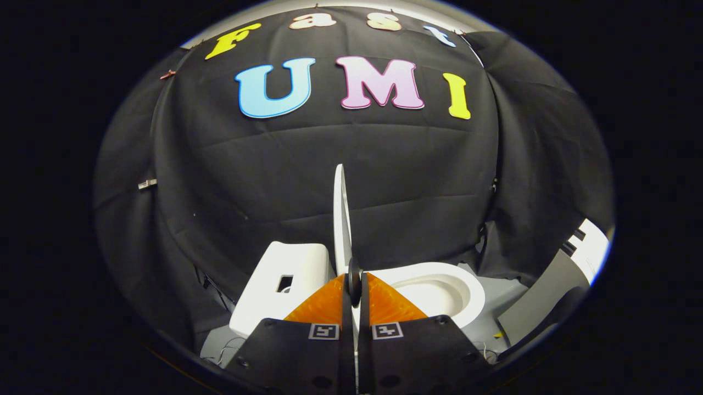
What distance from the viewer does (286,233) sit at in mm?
723

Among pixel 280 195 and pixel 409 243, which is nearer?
pixel 280 195

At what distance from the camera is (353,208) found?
2.465 feet

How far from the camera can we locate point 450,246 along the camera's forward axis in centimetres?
100.8

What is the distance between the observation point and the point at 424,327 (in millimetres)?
61

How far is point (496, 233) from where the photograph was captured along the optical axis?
94.0cm

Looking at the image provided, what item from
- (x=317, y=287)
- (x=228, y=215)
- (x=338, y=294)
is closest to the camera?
(x=338, y=294)

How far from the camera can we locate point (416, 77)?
0.568 meters

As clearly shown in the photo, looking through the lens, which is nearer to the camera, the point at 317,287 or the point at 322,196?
the point at 317,287

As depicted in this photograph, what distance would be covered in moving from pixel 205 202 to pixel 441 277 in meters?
1.029

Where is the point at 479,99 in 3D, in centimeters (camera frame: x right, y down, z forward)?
(69.2, -68.0, 64.7)

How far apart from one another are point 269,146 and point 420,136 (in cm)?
61.5

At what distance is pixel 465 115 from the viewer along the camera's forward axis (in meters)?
0.685

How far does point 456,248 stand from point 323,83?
4.204 feet

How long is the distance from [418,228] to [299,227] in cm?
57.5

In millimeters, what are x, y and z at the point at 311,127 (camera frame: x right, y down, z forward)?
(-166, -329, 592)

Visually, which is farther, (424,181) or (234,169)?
(424,181)

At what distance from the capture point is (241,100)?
46.9cm

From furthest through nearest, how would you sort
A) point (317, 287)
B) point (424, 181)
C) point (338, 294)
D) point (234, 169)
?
point (424, 181)
point (234, 169)
point (317, 287)
point (338, 294)

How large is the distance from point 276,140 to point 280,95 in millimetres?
210

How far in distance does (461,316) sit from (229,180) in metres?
0.963

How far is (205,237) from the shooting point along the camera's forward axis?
2.091 ft

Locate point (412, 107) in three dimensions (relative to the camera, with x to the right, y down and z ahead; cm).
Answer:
(23.8, -47.5, 63.2)
